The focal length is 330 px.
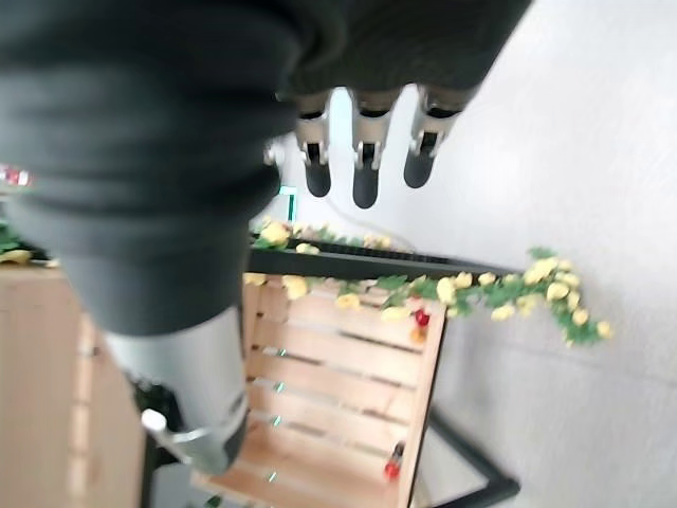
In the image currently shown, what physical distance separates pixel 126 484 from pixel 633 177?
86.2cm

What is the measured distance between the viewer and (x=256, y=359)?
2.189 feet

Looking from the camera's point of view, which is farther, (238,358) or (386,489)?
(386,489)

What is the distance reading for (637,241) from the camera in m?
0.58

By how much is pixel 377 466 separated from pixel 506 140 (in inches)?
31.43

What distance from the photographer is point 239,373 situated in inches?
3.13

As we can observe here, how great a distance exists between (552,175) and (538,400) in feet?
1.56

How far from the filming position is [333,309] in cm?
64.6

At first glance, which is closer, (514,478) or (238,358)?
(238,358)

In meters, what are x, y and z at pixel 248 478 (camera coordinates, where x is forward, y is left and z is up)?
(0.564, 0.125, -0.350)

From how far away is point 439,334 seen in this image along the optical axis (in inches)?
19.99

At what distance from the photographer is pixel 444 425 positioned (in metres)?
0.84

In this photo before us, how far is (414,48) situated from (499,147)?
0.92 meters

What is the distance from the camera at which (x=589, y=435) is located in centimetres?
59.7

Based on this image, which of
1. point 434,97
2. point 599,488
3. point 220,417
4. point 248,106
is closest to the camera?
point 248,106

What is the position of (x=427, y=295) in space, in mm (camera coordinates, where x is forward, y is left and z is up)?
(471, -149, -36)

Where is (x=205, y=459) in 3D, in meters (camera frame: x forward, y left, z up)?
(0.084, 0.029, -0.048)

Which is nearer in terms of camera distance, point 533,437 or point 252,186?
point 252,186

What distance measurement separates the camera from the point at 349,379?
0.63 meters

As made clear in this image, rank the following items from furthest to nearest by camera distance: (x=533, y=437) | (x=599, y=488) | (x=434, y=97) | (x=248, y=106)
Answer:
1. (x=533, y=437)
2. (x=599, y=488)
3. (x=434, y=97)
4. (x=248, y=106)

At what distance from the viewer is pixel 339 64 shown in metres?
0.07

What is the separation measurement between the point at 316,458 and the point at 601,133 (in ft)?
2.73

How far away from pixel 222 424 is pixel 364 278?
1.233ft
